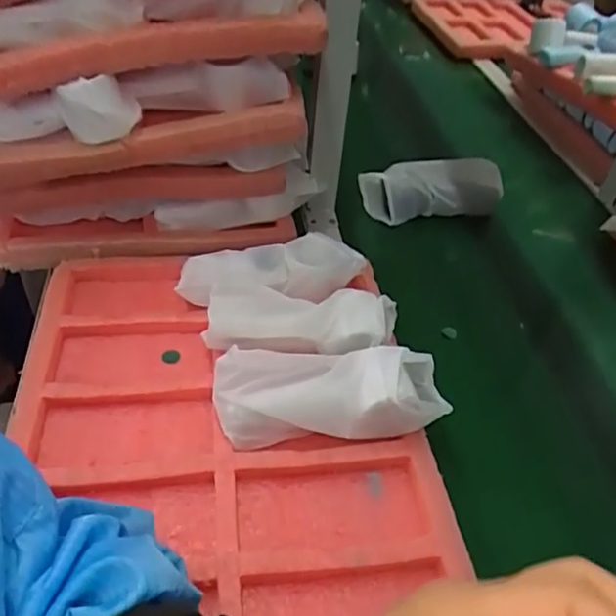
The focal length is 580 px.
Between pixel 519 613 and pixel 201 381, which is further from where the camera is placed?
pixel 201 381

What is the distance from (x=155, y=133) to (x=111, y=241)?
14.9cm

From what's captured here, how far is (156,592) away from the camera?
0.918 ft

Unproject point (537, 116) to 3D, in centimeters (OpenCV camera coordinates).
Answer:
(43.9, -36.6, 111.5)

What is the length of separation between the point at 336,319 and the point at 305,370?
2.48 inches

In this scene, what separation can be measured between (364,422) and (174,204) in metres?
0.345

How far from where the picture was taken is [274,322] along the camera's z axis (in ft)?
1.707

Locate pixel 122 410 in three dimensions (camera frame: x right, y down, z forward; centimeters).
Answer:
(-15.9, 8.7, 49.8)

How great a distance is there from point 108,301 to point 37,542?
1.154 feet

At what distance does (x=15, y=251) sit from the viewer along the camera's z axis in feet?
1.991

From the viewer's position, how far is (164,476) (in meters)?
0.444

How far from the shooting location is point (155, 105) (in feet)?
1.832

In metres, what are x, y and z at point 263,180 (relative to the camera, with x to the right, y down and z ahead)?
(-0.048, -0.139, 0.633)

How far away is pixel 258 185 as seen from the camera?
0.641 m

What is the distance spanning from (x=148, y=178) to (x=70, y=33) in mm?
160

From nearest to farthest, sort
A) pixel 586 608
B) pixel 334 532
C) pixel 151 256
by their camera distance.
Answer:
pixel 586 608
pixel 334 532
pixel 151 256

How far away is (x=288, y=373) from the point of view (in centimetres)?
47.9

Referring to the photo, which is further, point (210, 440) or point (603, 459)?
point (603, 459)

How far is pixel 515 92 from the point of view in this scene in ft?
3.679

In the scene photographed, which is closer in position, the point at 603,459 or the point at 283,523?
the point at 283,523

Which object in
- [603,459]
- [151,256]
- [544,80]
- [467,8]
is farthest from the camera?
[467,8]

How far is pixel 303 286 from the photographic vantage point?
576 mm

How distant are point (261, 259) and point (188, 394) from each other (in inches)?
6.41
